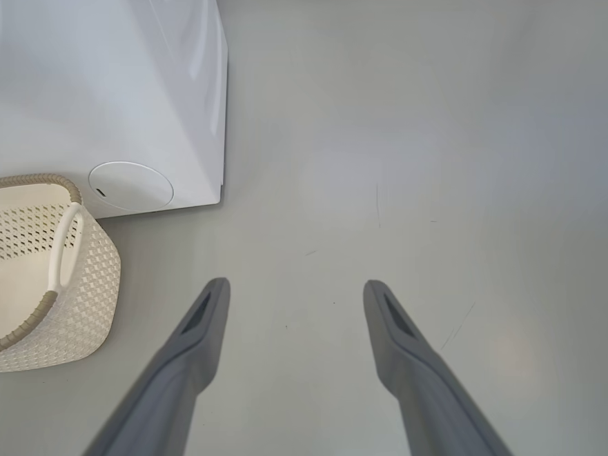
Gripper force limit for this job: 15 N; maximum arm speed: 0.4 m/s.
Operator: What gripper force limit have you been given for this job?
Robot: 15 N.
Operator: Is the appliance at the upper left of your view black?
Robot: No, the appliance is white.
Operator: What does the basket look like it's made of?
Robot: It looks like it's made of molded plastic with a woven texture.
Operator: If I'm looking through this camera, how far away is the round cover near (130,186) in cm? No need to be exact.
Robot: 45
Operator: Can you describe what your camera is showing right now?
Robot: I see my two grey gripper fingers over a smooth grey floor, with a white appliance that has a round cover at the upper left and a cream basket on the left.
